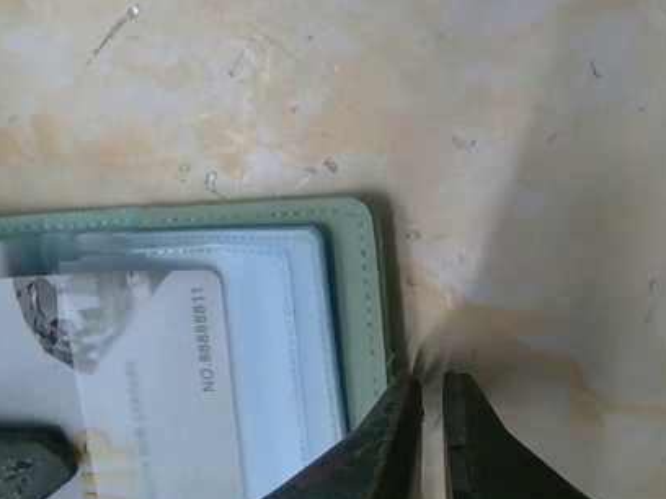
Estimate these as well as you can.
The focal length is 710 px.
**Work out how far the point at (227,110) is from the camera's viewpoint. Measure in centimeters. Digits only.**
15.6

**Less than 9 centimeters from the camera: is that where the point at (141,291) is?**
No.

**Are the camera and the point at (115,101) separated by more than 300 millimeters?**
No.

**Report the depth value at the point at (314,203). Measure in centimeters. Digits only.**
15.1

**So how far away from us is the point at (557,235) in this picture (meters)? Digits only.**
0.134

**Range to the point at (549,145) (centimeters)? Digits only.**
13.1

